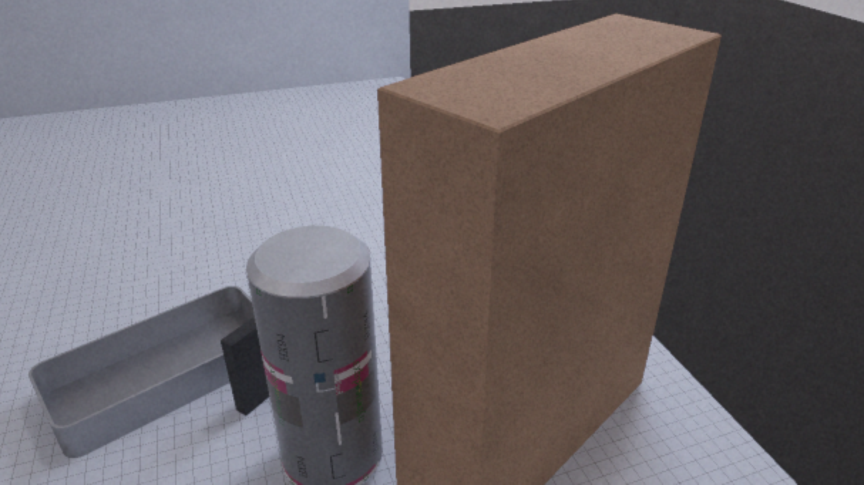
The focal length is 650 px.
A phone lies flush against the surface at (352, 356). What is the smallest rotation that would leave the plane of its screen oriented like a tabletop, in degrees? 90
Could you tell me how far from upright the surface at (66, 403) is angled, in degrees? 90
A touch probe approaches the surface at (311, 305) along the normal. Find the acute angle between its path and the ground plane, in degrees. 0
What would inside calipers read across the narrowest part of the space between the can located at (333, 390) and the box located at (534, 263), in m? 0.013
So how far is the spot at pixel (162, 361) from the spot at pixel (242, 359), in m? 0.087
